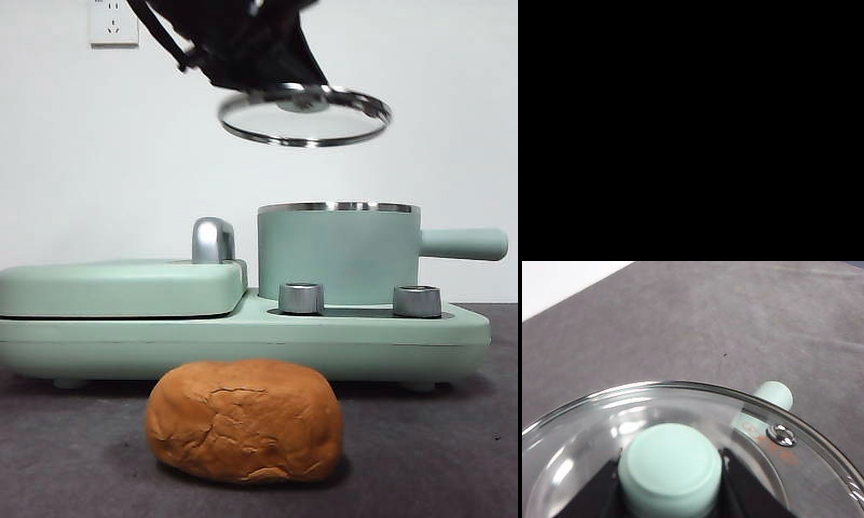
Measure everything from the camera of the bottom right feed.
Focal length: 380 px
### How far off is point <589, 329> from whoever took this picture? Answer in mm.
575

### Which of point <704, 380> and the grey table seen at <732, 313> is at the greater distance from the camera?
grey table seen at <732, 313>

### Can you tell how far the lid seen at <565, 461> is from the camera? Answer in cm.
17.6

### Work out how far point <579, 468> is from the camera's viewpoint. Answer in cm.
17.8

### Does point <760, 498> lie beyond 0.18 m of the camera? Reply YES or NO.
NO

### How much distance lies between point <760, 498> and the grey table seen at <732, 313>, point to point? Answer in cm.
55.2

